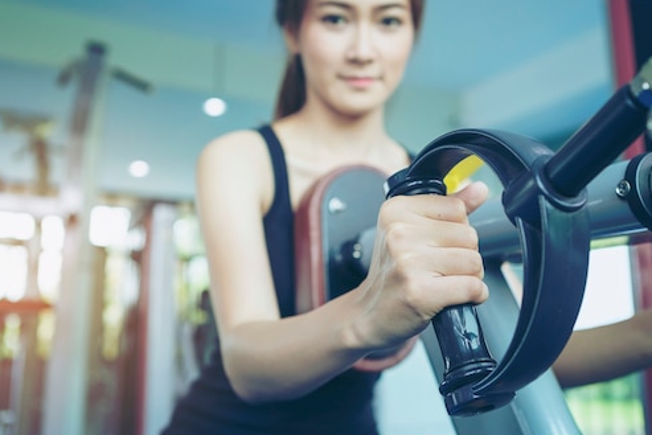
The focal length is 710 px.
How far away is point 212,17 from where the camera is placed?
250cm

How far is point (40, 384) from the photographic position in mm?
2984

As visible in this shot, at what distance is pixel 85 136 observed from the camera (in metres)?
2.46

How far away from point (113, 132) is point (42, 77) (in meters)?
0.34

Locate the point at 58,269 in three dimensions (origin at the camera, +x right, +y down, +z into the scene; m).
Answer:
(-0.86, 0.17, 2.28)

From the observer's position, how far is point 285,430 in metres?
0.63

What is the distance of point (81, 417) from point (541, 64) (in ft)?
8.29

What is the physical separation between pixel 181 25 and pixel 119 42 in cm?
31

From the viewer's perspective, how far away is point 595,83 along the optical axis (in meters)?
3.15

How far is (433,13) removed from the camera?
97.1 inches

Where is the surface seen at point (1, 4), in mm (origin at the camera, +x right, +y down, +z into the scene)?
(-1197, -786, 2592)

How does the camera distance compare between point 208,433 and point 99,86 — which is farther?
point 99,86

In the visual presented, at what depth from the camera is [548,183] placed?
0.82ft

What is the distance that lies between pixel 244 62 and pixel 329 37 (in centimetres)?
214

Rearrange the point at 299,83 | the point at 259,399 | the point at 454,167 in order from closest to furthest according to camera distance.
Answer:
the point at 454,167
the point at 259,399
the point at 299,83

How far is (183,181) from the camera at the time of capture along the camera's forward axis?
268 cm

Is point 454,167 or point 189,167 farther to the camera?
point 189,167

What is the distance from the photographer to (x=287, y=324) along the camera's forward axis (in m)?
0.45

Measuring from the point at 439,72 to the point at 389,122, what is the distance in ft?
6.16

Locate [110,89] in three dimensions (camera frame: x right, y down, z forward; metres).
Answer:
(-0.88, -0.52, 2.88)

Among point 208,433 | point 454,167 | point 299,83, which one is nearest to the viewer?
point 454,167

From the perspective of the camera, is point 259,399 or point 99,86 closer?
point 259,399
